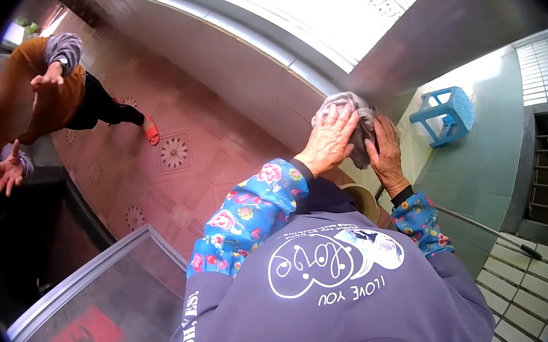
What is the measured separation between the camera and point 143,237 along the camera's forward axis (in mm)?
1044

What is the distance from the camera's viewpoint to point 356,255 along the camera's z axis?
0.188 m

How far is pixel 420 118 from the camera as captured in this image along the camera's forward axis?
3.643 ft

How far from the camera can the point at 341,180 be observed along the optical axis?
4.026 feet

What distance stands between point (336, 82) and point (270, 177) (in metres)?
0.267

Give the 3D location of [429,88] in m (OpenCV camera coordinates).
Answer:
(1.231, -0.687, 1.177)

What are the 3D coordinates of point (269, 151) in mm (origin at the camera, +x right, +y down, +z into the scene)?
(-28, -118, 1244)

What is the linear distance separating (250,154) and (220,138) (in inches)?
8.31

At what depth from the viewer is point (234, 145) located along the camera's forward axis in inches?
48.60

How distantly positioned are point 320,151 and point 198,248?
26.9 centimetres

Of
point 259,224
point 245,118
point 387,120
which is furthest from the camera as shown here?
point 245,118

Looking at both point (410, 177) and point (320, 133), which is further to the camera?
point (410, 177)

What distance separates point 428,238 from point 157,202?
1427mm

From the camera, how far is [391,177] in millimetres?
374

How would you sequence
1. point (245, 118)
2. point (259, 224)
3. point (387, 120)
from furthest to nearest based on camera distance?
point (245, 118) > point (387, 120) > point (259, 224)

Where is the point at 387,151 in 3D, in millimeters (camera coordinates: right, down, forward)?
(228, -42, 366)

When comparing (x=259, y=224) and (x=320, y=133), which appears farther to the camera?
(x=320, y=133)

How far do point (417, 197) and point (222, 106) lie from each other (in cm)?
111.5

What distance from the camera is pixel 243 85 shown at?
3.662 ft

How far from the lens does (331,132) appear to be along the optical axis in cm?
38.8

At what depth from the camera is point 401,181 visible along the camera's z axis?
1.214 ft

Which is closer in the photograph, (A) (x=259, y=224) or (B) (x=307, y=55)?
(A) (x=259, y=224)

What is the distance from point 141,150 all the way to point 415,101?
1989 mm
